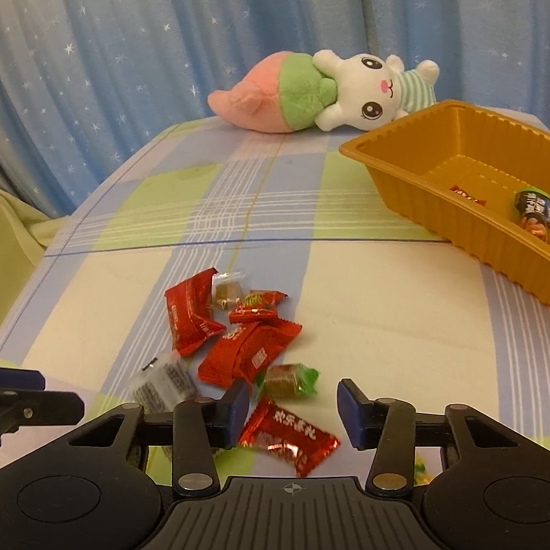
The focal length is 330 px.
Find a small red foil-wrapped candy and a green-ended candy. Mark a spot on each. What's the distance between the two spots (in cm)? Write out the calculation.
Small red foil-wrapped candy: pixel (288, 436), depth ≈ 18.0 cm
Green-ended candy: pixel (290, 380), depth ≈ 19.6 cm
Offset across the image ≈ 3.0 cm
Depth offset = 19.6 - 18.0 = 1.6 cm
Distance = √(offset across the image² + depth offset²) = √(3.0² + 1.6²) = 3.4 cm
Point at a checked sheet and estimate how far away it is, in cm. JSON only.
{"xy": [404, 336], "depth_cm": 22.0}
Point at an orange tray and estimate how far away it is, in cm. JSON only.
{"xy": [404, 170], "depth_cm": 22.8}
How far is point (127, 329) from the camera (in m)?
0.28
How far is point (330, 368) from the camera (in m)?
0.22
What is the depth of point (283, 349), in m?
0.23
